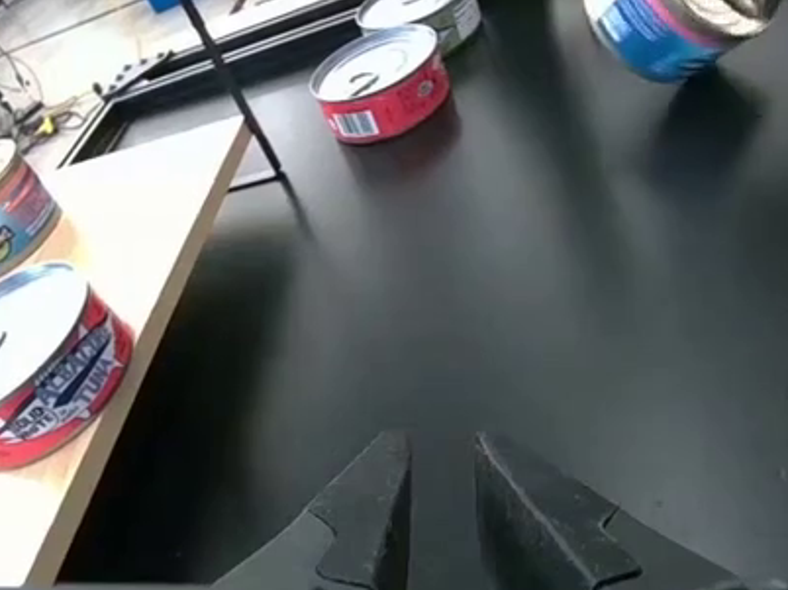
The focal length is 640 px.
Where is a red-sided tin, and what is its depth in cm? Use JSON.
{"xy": [385, 89], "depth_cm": 37.6}
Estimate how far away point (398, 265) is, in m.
0.313
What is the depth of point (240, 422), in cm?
28.2
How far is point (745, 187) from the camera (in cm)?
26.6
